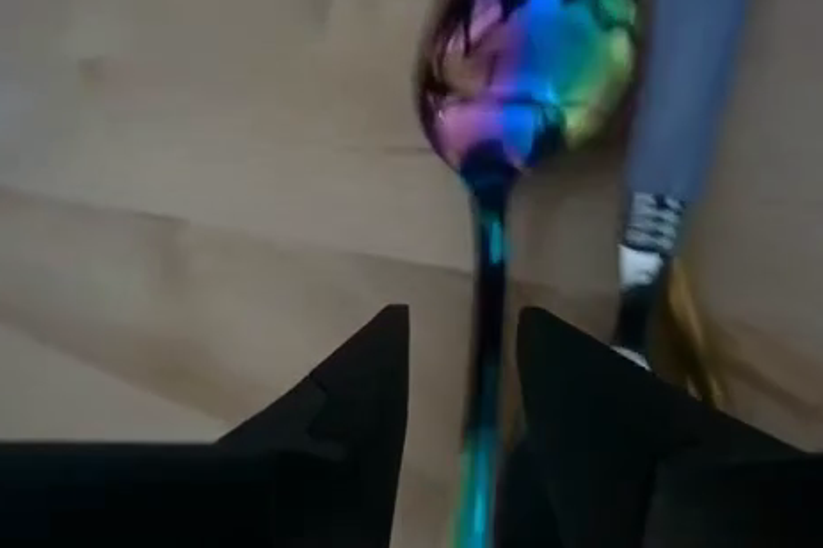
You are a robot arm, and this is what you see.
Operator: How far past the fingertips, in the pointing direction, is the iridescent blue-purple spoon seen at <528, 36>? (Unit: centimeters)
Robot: 1.5
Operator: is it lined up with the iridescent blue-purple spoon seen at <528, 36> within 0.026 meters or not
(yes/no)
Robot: No
